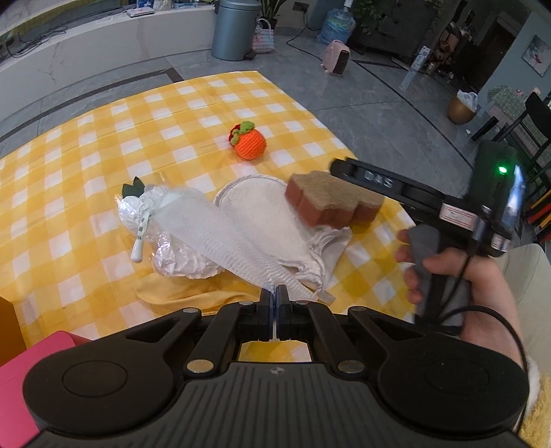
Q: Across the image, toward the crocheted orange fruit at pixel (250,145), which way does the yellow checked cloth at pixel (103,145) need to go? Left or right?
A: right
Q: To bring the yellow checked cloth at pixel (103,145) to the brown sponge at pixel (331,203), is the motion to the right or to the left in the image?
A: right
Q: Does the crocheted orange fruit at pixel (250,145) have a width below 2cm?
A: nope
